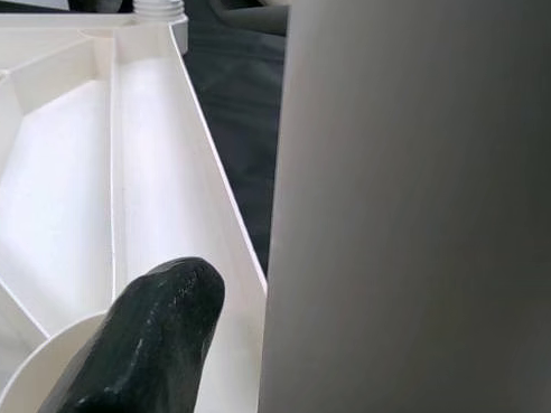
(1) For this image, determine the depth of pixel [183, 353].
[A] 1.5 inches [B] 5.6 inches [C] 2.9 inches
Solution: C
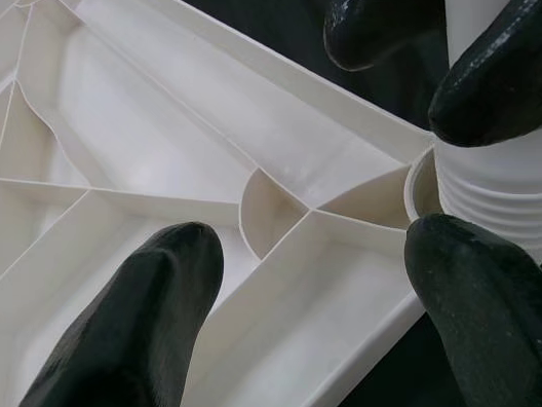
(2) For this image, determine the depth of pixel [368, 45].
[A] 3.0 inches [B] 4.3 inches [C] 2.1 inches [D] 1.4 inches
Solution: B
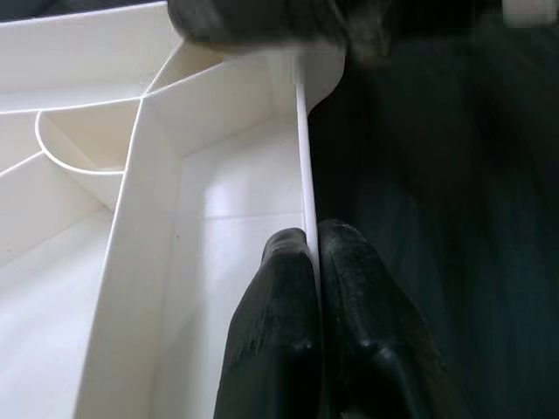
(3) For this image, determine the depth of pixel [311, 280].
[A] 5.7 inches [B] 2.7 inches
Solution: B
